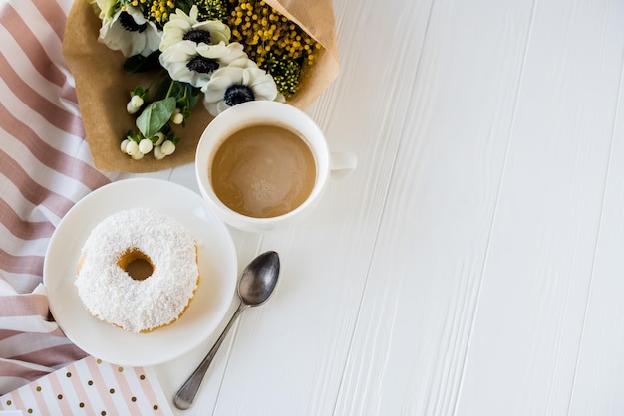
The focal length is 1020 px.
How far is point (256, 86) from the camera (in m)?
0.753
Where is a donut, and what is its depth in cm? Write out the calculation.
Position in the image: (123, 283)
Opposite edges: (98, 318), (177, 221)
Size in pixels = √((177 - 98)² + (318 - 221)²) = 125 px
True size ≈ 9.1 cm
Distance from the camera = focal length × true size / size in pixels = 1020 × 9.1 / 125 = 74.3 cm
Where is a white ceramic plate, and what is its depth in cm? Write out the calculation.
Position in the image: (201, 302)
Opposite edges: (50, 304), (233, 244)
Size in pixels = √((233 - 50)² + (304 - 244)²) = 193 px
True size ≈ 14.3 cm
Distance from the camera = focal length × true size / size in pixels = 1020 × 14.3 / 193 = 75.6 cm
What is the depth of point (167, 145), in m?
0.771
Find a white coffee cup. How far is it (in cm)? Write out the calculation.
Position in the image: (255, 118)
Opposite edges: (195, 158), (355, 158)
Size in pixels = 355 - 195 = 160 px
True size ≈ 11.6 cm
Distance from the camera = focal length × true size / size in pixels = 1020 × 11.6 / 160 = 74.0 cm
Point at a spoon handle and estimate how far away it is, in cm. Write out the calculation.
Position in the image: (202, 368)
Opposite edges: (177, 407), (243, 304)
Size in pixels = √((243 - 177)² + (407 - 304)²) = 122 px
True size ≈ 9.1 cm
Distance from the camera = focal length × true size / size in pixels = 1020 × 9.1 / 122 = 76.1 cm
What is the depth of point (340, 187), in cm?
80.7
